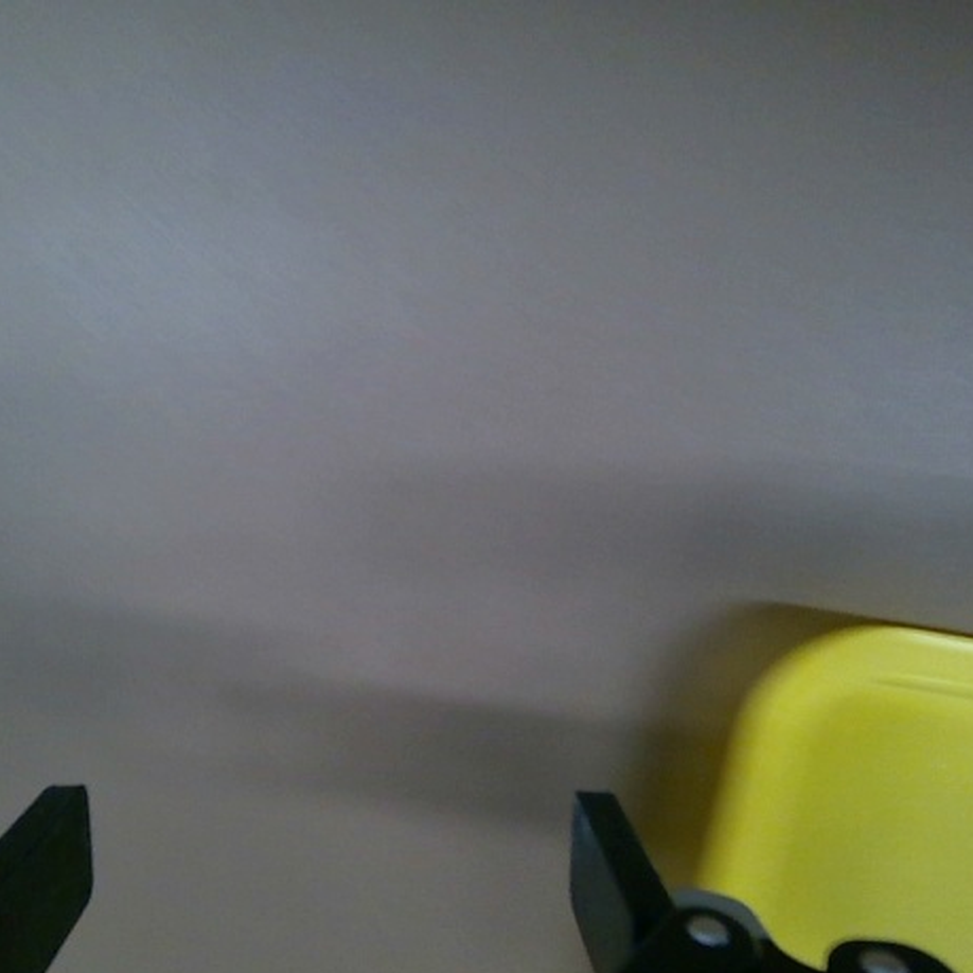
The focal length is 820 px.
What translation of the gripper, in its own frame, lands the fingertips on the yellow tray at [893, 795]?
Right 16.5 centimetres / down 3.7 centimetres / forward 8.1 centimetres
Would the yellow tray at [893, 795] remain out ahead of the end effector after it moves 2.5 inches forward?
Yes
